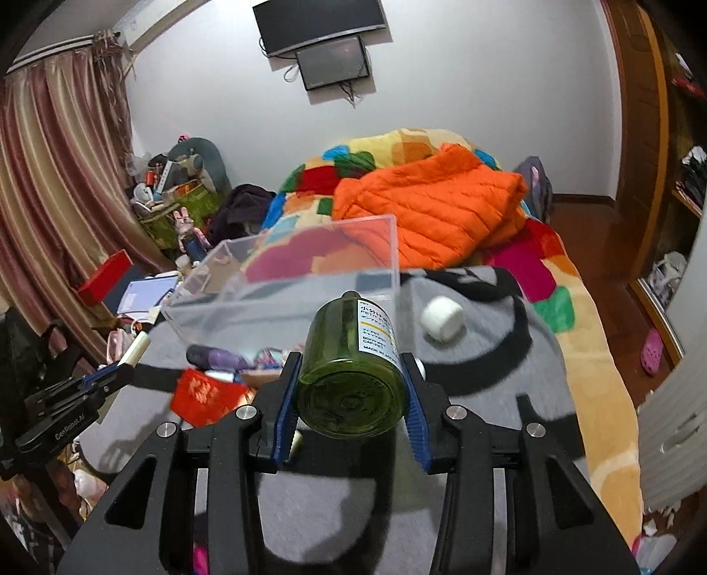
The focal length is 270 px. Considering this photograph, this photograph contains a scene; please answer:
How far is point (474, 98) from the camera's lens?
1.234m

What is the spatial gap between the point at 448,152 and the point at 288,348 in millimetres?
616

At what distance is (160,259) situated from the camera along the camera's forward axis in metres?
1.678

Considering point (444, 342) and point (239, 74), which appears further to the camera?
point (239, 74)

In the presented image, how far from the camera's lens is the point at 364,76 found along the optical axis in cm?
121.8

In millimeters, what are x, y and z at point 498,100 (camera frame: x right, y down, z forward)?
(946, -1209, 1197)

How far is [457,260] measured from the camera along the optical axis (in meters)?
0.474

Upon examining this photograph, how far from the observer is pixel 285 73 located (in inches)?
50.03

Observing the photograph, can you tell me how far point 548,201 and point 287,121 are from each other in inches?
70.59

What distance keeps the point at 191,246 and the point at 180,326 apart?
102.0 centimetres

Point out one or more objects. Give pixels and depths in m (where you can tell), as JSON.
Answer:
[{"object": "green glass bottle", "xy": [354, 376]}, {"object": "grey-and-black blanket", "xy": [486, 376], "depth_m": 0.204}]

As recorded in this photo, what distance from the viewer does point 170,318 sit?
26.3 cm

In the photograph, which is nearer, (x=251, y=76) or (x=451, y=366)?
(x=451, y=366)

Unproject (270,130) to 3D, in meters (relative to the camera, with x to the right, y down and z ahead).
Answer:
(-0.519, -1.087, 1.541)

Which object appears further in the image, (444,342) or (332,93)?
(332,93)

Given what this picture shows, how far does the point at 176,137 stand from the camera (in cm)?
153.6

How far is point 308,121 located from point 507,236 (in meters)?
1.505

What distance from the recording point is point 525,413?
0.165m
